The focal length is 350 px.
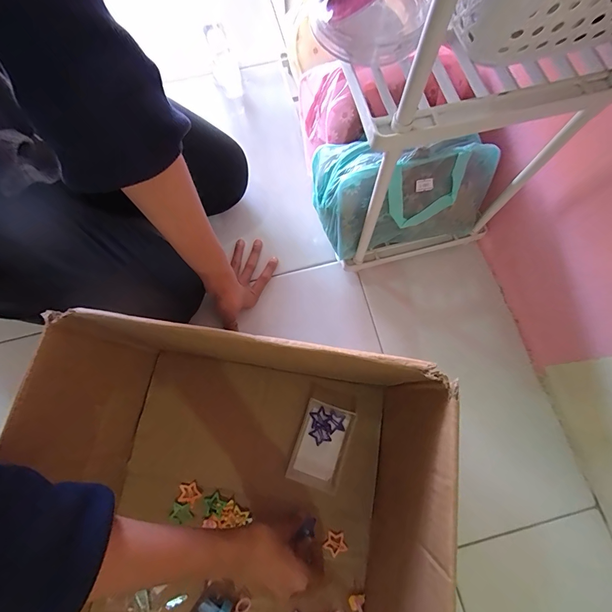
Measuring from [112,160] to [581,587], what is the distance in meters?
0.670

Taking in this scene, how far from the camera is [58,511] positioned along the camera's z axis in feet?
0.732

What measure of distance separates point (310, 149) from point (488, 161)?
219 mm

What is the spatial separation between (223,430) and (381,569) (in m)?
0.242

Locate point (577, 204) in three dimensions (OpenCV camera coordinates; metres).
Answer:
(0.278, -0.104, 0.356)

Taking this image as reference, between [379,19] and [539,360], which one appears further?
[539,360]

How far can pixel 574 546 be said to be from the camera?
433mm

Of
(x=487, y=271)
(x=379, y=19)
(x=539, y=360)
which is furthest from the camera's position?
(x=487, y=271)

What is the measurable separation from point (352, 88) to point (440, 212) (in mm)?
206

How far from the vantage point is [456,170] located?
39.5 cm

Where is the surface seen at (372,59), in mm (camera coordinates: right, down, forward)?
(51, -190, 268)

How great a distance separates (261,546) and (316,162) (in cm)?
41.7

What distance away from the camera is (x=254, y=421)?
454 mm

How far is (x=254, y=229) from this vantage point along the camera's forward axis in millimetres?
540

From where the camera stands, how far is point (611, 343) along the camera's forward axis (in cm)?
36.4

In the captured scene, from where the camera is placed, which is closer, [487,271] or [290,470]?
[290,470]

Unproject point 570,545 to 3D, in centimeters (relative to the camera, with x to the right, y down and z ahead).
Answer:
(33.1, 29.9, 43.5)

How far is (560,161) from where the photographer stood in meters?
0.349

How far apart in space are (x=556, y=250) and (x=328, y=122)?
0.301 metres

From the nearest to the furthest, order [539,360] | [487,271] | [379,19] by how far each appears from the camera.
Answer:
[379,19] → [539,360] → [487,271]

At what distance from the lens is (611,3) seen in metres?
0.217

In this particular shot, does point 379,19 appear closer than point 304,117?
Yes

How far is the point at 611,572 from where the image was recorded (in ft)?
1.358
